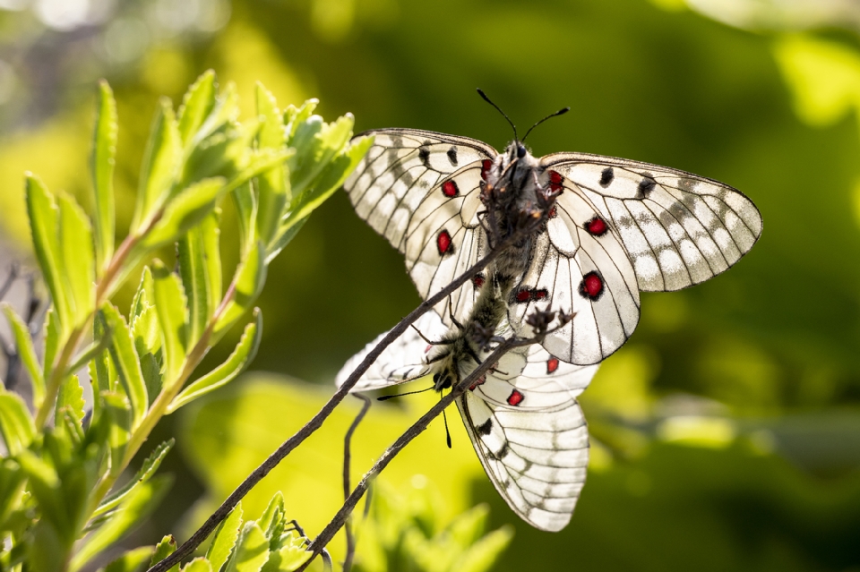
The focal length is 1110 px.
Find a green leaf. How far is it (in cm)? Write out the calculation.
Pixel: (104, 175)
Edge pixels: (100, 273), (106, 81)
Apparent size = √((106 - 100)² + (273 - 81)²) = 192 px
Actual size ≈ 3.1 cm
Distance = focal length · actual size / apparent size = 1110 · 3.1 / 192 = 17.9 cm
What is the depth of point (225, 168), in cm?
18.1
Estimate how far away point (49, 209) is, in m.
0.18
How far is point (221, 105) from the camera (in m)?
0.19
